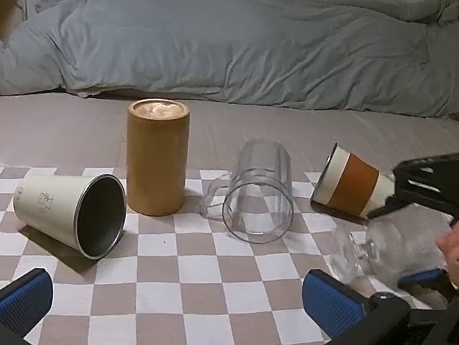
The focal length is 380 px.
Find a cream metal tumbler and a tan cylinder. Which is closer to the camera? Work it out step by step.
Cream metal tumbler: at (72, 209), depth ≈ 32.5 cm
Tan cylinder: at (158, 156), depth ≈ 40.2 cm
Compare the depths: 32.5 < 40.2
Answer: cream metal tumbler
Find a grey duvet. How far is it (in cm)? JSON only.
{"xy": [250, 47], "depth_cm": 102.1}
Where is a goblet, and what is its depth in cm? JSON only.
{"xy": [402, 245], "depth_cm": 32.5}
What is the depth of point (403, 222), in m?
0.329
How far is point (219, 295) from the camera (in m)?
0.332
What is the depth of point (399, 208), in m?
0.332
